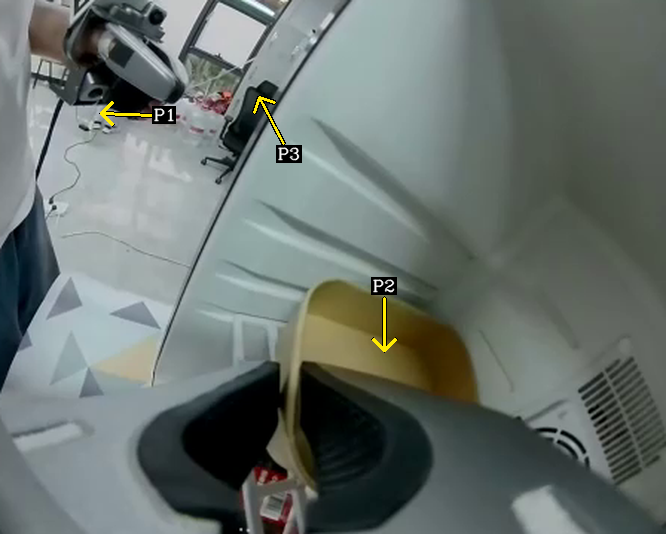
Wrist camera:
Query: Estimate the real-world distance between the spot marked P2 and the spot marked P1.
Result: 305.4cm
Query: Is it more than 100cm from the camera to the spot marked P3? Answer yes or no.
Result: yes
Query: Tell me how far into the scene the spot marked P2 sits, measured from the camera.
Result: 17.2cm
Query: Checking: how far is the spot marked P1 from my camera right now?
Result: 124.0cm
